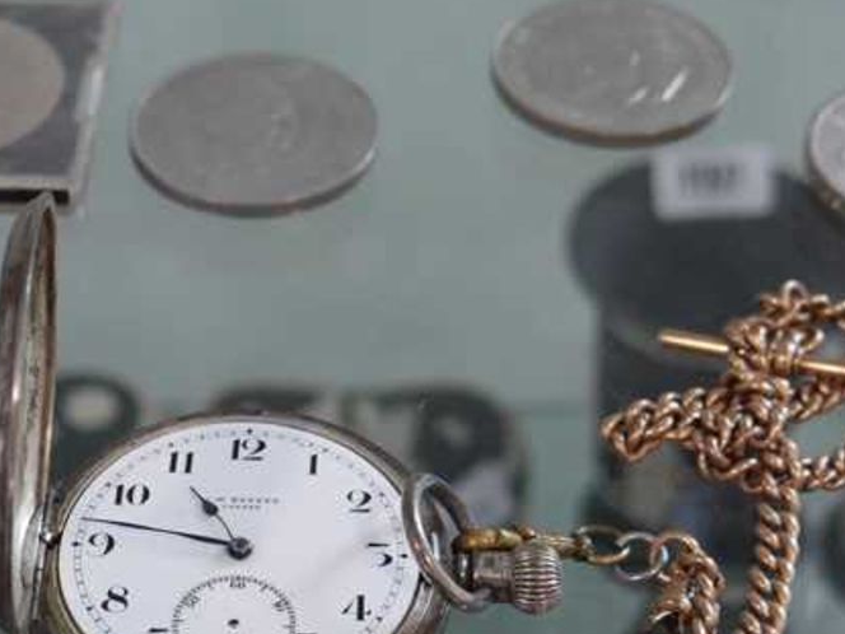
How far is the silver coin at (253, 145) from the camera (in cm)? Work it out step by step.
Opposite edges: (130, 135), (377, 135)
True size: about 3.9 cm
Size in pixels = 377 - 130 = 247 px
Focal length: about 1960 px
Distance from the camera = focal length * true size / size in pixels = 1960 * 3.9 / 247 = 30.9 cm
